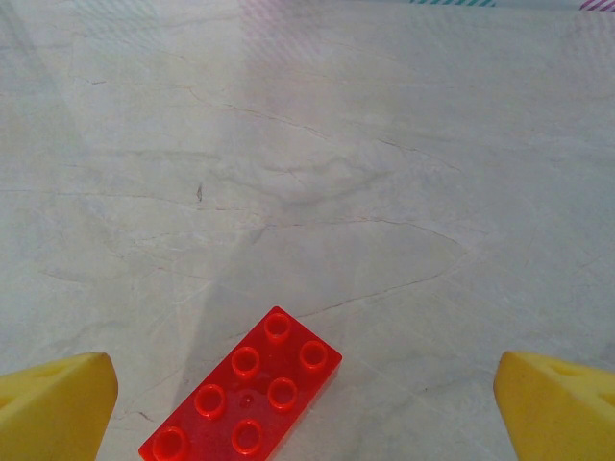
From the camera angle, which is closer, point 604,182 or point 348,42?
point 604,182

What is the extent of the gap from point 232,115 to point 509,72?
21.8 centimetres

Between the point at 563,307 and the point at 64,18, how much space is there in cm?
41.9

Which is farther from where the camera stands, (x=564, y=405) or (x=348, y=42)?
(x=348, y=42)

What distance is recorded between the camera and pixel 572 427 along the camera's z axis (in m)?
0.069

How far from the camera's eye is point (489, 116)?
254mm

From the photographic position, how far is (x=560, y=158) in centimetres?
23.0

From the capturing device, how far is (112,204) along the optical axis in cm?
19.6

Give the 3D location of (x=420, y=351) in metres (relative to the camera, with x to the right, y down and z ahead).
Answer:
(0.048, 0.049, 0.153)

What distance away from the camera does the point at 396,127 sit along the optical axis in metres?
0.243

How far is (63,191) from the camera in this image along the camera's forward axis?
20.0cm

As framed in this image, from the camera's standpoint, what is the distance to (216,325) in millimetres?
157

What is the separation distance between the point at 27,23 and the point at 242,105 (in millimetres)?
221

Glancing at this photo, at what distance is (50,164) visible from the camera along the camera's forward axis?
0.213 meters

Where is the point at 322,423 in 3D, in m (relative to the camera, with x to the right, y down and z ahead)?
(0.007, 0.069, 0.136)

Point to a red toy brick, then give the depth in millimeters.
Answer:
(245,394), 119 millimeters

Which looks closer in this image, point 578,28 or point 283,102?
point 283,102

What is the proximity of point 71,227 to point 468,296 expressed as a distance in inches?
7.60
